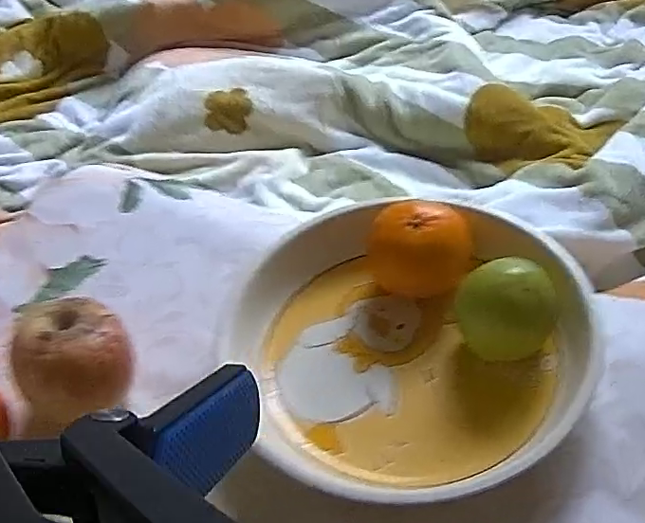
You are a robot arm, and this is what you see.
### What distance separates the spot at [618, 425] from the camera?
Depth: 33.1 centimeters.

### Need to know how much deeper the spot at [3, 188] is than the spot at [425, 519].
Just about 57.1 centimeters.

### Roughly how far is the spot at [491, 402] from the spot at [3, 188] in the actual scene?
I get 76.7 centimeters.

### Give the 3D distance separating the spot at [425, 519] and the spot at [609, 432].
Straight line: 10.4 centimeters.

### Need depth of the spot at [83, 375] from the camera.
That's 34.4 centimeters.

